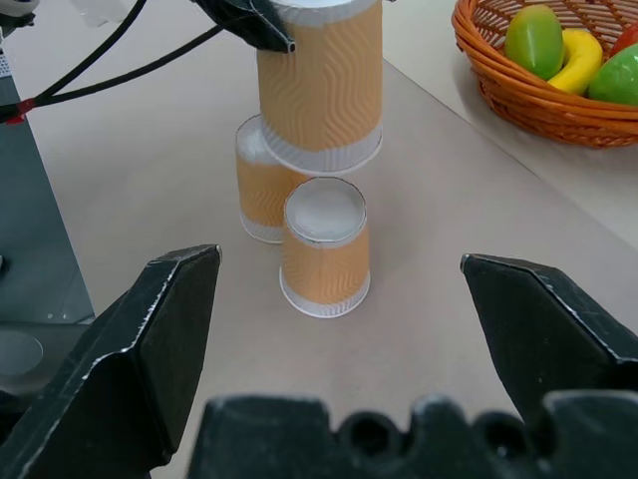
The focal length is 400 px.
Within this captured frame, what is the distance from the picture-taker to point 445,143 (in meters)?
0.395

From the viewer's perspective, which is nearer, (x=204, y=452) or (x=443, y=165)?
(x=204, y=452)

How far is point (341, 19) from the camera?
0.156 metres

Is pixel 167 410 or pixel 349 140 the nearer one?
pixel 167 410

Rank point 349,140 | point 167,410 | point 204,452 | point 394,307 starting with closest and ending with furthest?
point 204,452 → point 167,410 → point 349,140 → point 394,307

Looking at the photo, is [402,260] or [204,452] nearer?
[204,452]

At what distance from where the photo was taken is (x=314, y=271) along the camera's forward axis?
0.817 feet

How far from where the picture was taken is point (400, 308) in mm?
294

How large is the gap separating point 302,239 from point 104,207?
0.213 m

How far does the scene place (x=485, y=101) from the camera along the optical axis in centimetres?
43.3

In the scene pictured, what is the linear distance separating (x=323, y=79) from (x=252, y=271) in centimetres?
17.6

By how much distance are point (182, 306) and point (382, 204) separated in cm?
29.3

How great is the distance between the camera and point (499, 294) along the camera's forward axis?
0.278 ft

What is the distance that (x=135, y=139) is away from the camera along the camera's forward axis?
39.4cm

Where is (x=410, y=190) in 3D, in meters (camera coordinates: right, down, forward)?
(0.087, -0.044, 0.359)

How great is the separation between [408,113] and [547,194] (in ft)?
0.524

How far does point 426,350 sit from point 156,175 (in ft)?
0.919

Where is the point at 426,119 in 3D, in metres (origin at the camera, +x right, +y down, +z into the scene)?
(0.118, -0.126, 0.417)

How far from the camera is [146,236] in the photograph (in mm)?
329

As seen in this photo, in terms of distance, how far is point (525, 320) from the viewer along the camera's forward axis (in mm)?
75

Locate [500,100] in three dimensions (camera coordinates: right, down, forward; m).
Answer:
(0.182, -0.134, 0.383)

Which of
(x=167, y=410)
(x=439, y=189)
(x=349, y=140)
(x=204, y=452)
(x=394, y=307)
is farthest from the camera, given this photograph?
(x=439, y=189)

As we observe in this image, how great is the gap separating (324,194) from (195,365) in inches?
6.81
